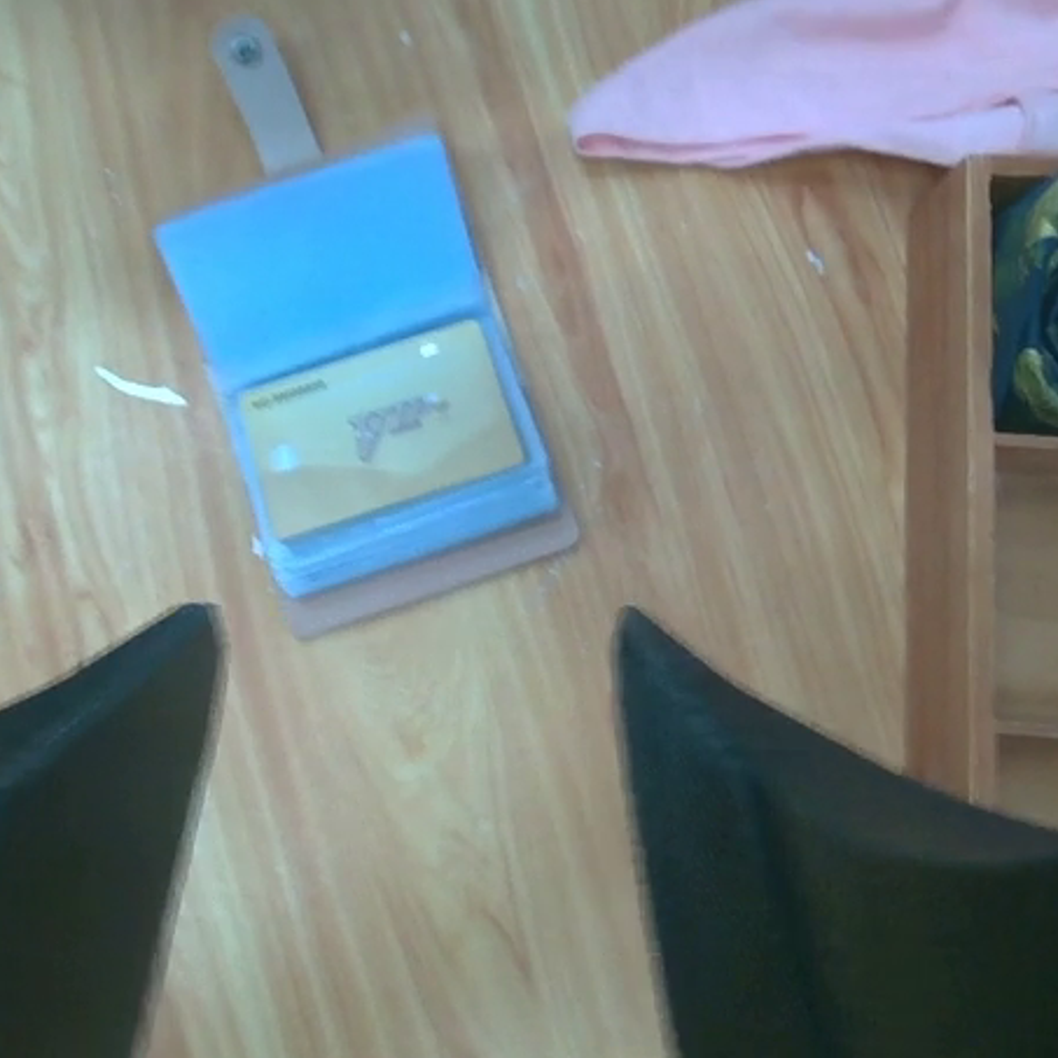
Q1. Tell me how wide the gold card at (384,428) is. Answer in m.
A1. 0.05 m

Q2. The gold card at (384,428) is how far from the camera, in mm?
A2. 331 mm

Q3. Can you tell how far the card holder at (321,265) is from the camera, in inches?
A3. 13 in

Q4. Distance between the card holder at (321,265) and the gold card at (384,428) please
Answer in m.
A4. 0.06 m

